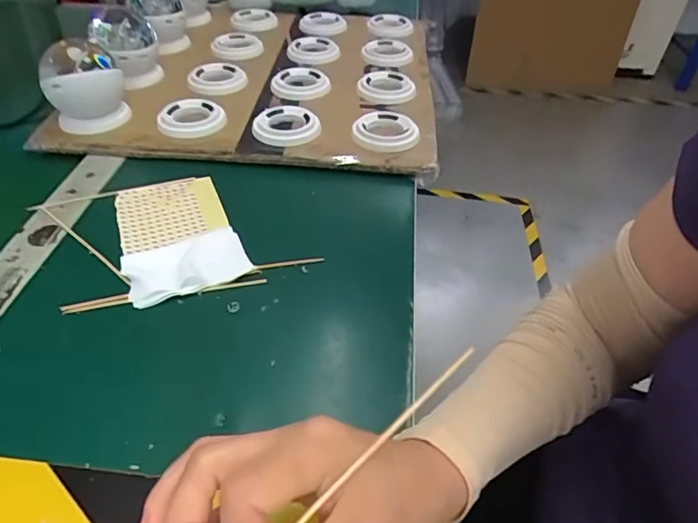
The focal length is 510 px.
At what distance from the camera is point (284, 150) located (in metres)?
0.53

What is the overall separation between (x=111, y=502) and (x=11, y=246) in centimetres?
26.6

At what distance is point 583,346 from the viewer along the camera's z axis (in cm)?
32.6

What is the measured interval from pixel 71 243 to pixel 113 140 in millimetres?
161

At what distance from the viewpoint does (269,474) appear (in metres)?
0.19

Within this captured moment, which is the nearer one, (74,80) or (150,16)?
(74,80)

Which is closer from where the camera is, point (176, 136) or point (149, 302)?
point (149, 302)

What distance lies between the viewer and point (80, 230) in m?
0.45

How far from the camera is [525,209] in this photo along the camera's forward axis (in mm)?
1923

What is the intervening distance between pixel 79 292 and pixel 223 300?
0.11 m

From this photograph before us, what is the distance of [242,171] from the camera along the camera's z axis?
54.6 cm

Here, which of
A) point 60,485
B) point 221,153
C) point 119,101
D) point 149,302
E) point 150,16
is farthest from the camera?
point 150,16

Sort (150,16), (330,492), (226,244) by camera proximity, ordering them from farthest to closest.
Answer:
(150,16) → (226,244) → (330,492)

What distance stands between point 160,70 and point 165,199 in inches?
11.92

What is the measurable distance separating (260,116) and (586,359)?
0.41 metres

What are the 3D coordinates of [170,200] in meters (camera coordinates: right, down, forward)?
(-0.170, -0.058, 0.488)

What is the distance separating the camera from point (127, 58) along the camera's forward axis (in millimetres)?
639

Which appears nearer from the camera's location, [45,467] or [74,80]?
[45,467]

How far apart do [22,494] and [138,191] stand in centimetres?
28.8

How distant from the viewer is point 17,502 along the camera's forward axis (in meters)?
0.28

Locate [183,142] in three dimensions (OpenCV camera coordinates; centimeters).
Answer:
(-17.8, -12.8, 55.0)

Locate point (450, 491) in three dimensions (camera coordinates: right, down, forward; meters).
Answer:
(0.046, 0.103, 0.229)

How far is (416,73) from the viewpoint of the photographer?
67.0 cm
